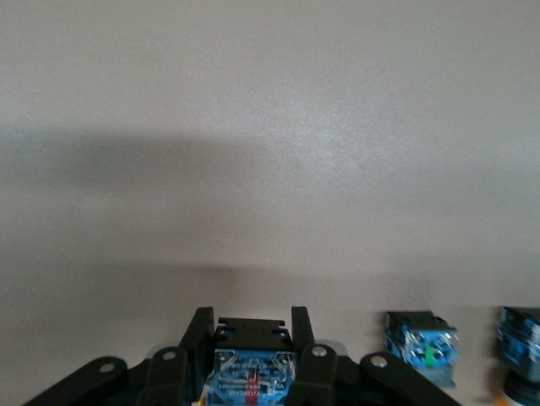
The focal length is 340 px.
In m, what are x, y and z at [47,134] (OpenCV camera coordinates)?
(-0.123, -0.038, 0.186)

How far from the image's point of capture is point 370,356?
4.38 inches

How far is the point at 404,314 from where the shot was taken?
221mm

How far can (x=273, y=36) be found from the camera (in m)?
0.190

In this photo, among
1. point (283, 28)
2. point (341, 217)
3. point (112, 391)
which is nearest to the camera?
point (112, 391)

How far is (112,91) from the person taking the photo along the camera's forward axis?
18.6cm

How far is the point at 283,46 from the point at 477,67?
122mm

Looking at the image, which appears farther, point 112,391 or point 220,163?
point 220,163

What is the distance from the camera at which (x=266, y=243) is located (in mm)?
209

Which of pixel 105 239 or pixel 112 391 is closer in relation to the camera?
pixel 112 391

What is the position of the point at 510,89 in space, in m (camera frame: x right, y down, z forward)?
(0.153, -0.073, 0.210)

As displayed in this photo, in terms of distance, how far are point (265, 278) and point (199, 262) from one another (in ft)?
0.139

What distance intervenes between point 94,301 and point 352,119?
191 millimetres

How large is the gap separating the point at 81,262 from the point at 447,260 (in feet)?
0.763

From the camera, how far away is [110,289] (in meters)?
0.203

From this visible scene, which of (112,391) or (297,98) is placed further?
(297,98)

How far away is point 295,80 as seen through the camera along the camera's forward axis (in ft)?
0.642

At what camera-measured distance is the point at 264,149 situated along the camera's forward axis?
0.200 m

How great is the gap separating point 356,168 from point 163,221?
0.398 ft

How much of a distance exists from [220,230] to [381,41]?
0.148 metres

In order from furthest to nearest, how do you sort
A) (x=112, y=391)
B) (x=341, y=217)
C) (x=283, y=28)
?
(x=341, y=217), (x=283, y=28), (x=112, y=391)

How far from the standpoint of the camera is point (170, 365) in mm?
110

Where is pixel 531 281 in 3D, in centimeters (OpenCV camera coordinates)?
(18.5, 5.5, 23.3)
